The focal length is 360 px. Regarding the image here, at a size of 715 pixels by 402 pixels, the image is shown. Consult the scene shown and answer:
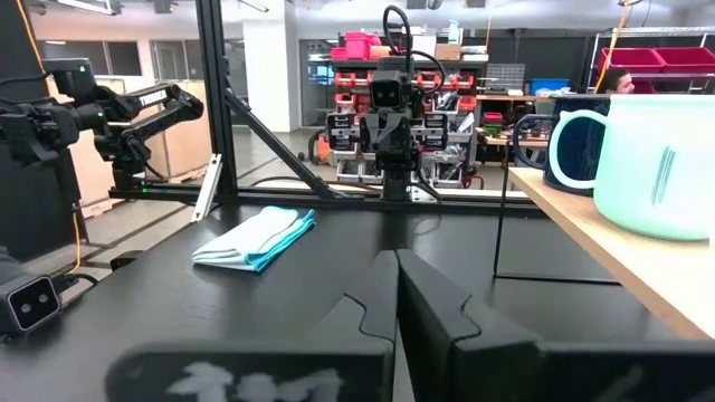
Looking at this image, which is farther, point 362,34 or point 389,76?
point 362,34

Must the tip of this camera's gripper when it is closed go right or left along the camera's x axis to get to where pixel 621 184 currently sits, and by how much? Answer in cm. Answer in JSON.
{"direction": "right", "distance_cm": 16.8}

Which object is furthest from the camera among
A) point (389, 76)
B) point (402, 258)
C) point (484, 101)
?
point (484, 101)

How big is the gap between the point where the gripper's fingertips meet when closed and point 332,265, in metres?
0.414

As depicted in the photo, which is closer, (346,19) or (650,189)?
(650,189)

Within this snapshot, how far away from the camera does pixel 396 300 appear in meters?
0.072

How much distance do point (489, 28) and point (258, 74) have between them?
284.7 cm

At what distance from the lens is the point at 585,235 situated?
10.04 inches

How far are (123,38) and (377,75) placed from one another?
15.479 ft

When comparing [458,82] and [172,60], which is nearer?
[458,82]

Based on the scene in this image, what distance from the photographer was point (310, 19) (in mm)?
4541

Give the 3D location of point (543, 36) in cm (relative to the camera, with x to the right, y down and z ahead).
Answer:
(190.6, -173.3, 373.0)

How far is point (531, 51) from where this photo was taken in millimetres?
3778

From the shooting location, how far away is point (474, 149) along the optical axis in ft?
8.408

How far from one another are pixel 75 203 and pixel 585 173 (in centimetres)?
301.5

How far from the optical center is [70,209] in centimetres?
242.6

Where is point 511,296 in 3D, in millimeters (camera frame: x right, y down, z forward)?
(185, 115, 441)

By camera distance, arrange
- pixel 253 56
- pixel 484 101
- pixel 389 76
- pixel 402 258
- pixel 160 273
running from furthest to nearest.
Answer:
1. pixel 253 56
2. pixel 484 101
3. pixel 389 76
4. pixel 160 273
5. pixel 402 258

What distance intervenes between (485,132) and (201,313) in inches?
93.51

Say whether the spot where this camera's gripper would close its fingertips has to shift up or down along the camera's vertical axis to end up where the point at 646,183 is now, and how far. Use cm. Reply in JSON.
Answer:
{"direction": "up", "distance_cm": 3.1}

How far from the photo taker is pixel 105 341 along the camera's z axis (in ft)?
1.174

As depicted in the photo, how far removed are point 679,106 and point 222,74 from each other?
70.1 centimetres

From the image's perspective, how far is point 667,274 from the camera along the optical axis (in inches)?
7.93

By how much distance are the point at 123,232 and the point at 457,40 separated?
275.7cm

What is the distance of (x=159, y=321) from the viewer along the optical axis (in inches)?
15.34

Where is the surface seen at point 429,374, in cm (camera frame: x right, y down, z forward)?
(1.3, 3.3, 6.8)

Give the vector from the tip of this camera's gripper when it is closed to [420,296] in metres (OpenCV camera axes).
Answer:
(0.002, 0.001, -0.036)
